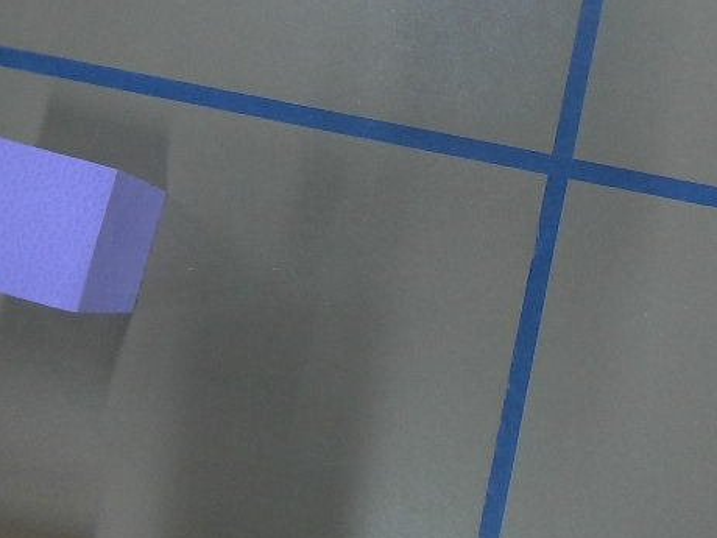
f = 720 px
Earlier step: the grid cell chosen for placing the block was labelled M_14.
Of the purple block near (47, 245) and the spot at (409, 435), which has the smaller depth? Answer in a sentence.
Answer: The purple block near (47, 245) sits closer.
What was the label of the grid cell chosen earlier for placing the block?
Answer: M_14
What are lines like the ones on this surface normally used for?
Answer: Marking out areas or positions.
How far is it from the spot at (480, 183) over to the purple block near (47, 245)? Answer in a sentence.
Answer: That's roughly 19.3 cm.
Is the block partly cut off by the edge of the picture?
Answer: Yes, on the left side.
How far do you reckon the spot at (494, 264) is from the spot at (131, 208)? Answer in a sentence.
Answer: It's about 16.8 cm.
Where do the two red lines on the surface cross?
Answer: The lines are blue, not red; they cross at the upper right.
